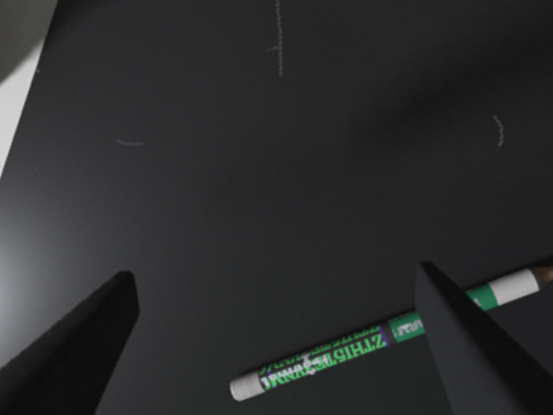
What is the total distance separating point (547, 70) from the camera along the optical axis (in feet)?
0.55

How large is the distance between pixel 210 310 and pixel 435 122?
0.11m

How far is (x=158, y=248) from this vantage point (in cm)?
19.6

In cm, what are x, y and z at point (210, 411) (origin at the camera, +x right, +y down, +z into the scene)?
(-2.8, 8.6, 21.5)

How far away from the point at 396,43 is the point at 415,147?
36 millimetres

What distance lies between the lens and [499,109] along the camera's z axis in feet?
0.57

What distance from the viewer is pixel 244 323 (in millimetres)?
203

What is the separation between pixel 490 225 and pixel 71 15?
0.17m

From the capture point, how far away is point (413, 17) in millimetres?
167

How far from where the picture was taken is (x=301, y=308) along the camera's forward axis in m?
0.20

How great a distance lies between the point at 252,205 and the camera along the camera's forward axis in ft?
0.62

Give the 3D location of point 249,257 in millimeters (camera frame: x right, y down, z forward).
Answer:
(-10, 19, 195)

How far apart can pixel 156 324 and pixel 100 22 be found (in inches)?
4.51

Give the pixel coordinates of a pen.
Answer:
[384, 334]

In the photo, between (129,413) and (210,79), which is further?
(129,413)

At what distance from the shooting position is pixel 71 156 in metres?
0.19
